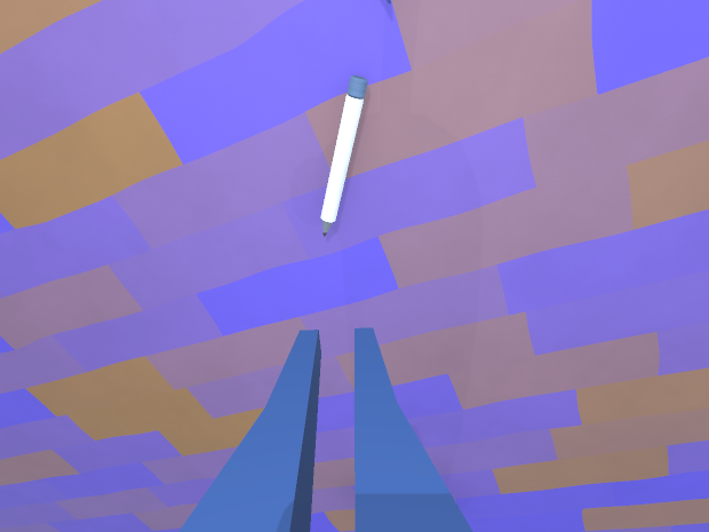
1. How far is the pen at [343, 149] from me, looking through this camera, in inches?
The pen at [343, 149] sits about 8.7 in away.
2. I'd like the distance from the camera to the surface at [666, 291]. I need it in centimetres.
Its depth is about 25.6 cm.
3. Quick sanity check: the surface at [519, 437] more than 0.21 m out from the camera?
Yes.
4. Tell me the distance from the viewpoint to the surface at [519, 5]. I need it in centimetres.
The depth is 18.5 cm.
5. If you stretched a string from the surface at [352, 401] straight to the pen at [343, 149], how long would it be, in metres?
Just about 0.217 m.
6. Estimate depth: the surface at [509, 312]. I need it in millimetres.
Roughly 278 mm.
